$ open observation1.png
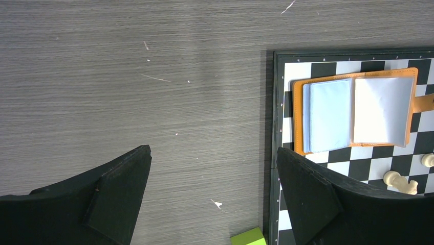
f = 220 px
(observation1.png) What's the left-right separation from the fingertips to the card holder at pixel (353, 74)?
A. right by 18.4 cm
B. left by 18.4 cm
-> A
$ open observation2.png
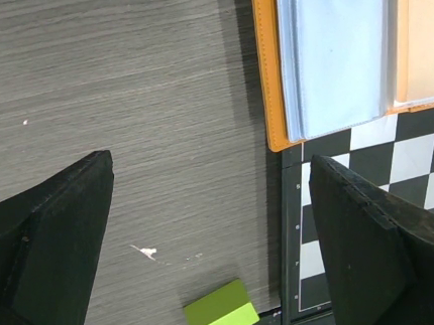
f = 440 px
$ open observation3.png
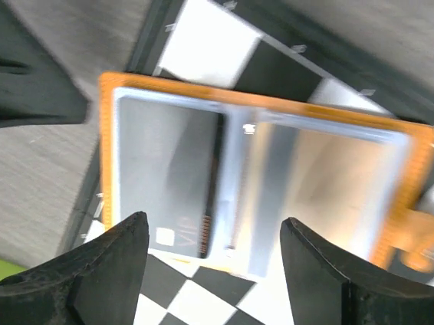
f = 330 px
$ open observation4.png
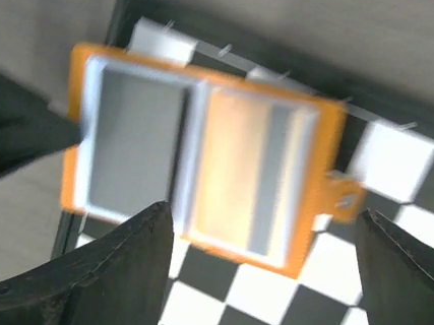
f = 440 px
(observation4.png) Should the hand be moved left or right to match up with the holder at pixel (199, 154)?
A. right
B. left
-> B
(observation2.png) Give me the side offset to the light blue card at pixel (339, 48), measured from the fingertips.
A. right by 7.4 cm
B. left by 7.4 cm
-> A
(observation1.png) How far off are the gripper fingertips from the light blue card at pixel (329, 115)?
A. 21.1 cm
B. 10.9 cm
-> A
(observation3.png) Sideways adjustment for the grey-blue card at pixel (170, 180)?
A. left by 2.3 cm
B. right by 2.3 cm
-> A
